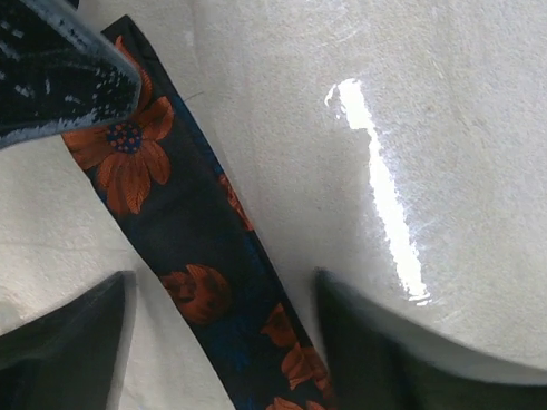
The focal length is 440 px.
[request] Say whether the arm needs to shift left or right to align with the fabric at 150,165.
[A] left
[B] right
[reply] A
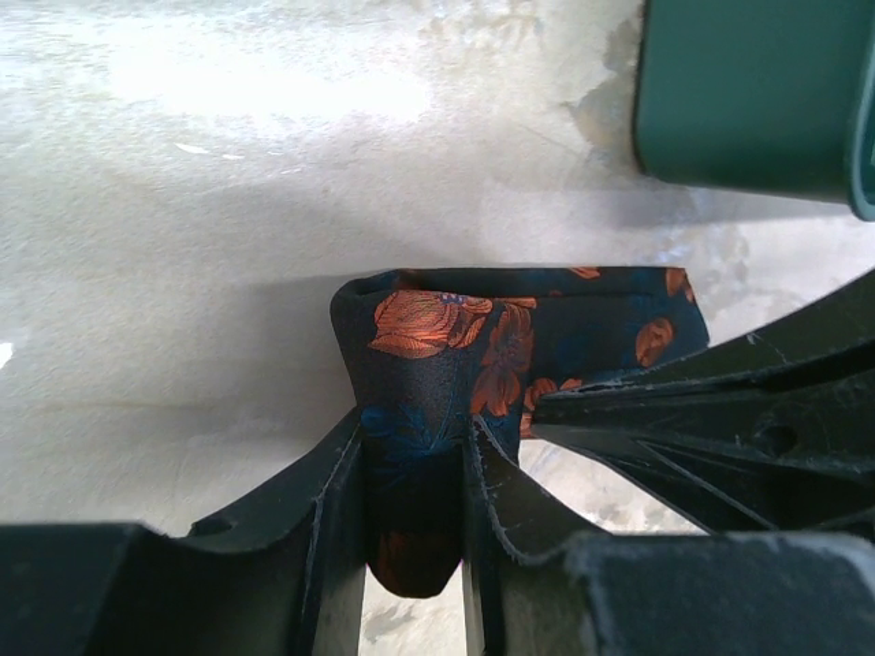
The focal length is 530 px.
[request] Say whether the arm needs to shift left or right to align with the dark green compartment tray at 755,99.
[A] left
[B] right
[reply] B
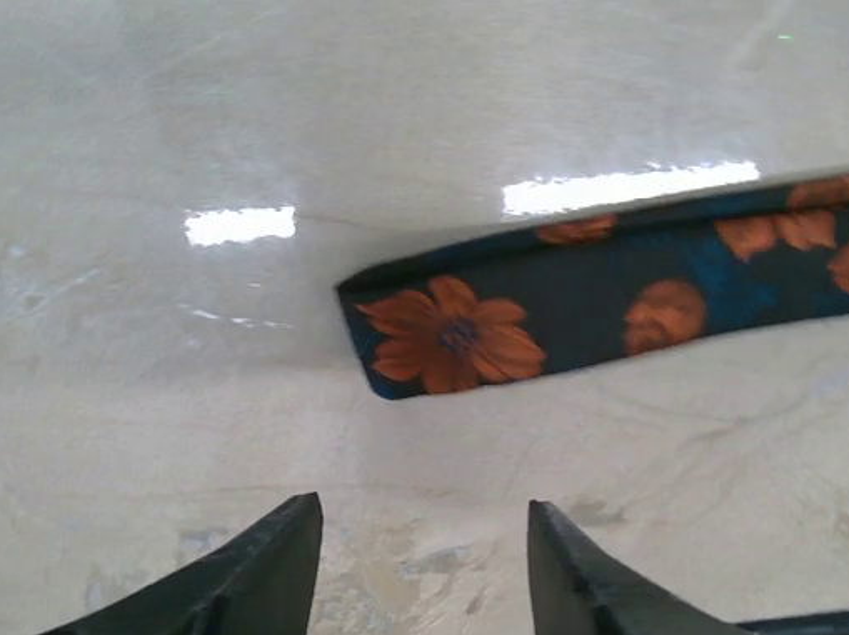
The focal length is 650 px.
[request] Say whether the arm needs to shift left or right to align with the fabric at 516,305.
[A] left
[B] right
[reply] B
